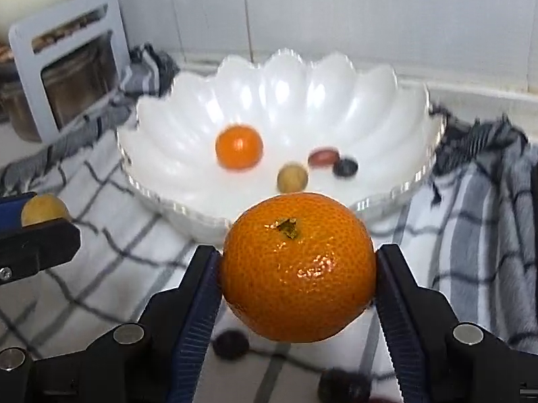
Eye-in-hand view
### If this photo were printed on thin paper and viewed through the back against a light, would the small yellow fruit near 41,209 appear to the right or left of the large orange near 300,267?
Right.

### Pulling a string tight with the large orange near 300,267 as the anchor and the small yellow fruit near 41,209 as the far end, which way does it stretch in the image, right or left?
Left.

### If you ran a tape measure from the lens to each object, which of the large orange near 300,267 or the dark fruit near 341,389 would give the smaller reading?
The large orange.

